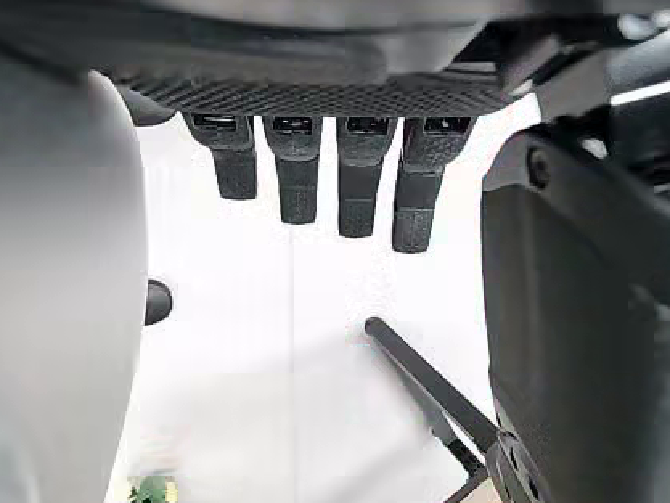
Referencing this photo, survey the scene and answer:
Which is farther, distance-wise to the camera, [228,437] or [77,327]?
[228,437]

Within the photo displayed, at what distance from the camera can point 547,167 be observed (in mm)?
66

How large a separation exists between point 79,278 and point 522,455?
0.087 meters

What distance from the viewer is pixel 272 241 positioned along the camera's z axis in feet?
2.326

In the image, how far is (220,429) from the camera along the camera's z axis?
808 mm

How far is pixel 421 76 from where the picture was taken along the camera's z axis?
0.232 feet

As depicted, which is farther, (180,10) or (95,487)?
(95,487)

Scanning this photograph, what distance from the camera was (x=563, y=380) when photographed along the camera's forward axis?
0.072 metres

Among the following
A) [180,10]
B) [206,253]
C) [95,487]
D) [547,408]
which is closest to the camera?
[180,10]

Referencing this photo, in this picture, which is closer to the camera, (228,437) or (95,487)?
(95,487)

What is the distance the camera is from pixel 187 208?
63.4cm

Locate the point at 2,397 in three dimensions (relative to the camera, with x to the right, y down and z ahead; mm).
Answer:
(-55, 24, 78)

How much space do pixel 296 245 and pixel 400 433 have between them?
515 millimetres

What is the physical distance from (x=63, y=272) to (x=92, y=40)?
4.5 cm

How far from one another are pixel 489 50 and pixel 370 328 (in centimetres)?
80.3

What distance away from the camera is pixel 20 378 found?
81 mm

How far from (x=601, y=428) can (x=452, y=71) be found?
5.4 centimetres

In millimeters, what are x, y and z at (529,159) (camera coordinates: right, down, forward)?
(27, -13, 70)

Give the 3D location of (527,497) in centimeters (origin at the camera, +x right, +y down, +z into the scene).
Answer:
(3.6, 4.6, 9.3)

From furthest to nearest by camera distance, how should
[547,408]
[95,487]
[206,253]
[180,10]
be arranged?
[206,253]
[95,487]
[547,408]
[180,10]

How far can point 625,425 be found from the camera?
0.065 meters

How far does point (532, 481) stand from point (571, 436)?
0.019 metres

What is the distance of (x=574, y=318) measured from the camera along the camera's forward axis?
66mm
